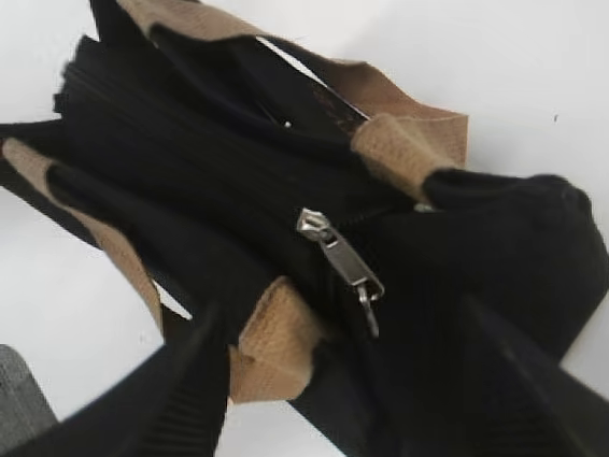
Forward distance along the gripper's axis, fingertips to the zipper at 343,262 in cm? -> 7.5 cm
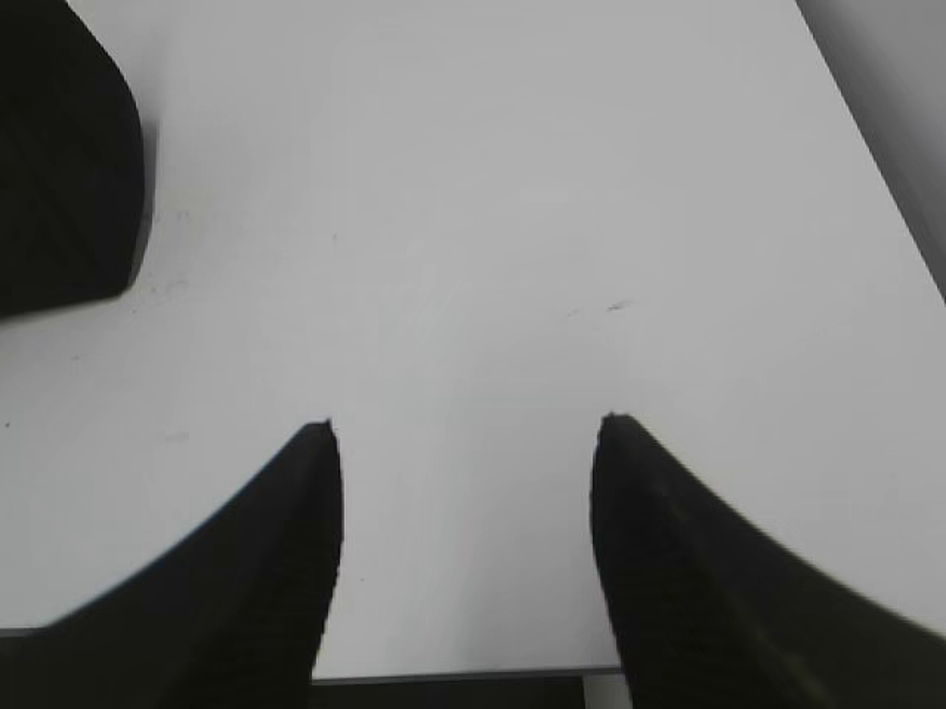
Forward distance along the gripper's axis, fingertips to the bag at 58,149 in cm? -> 26.7 cm
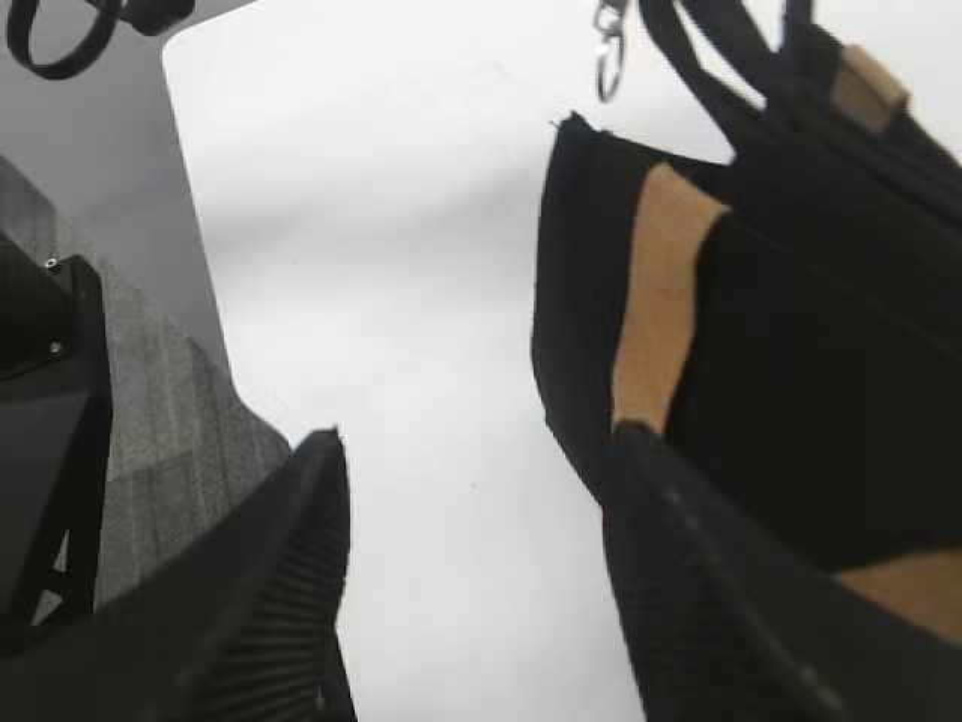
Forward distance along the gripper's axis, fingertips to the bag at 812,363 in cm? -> 8.1 cm
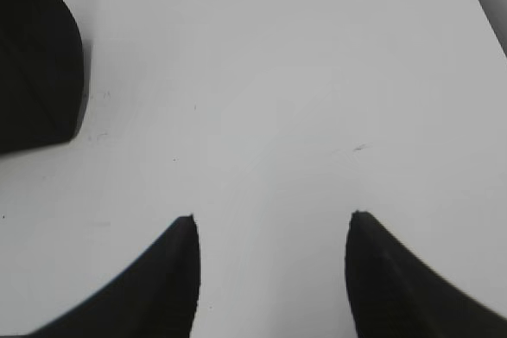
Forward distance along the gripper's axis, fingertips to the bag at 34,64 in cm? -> 26.4 cm
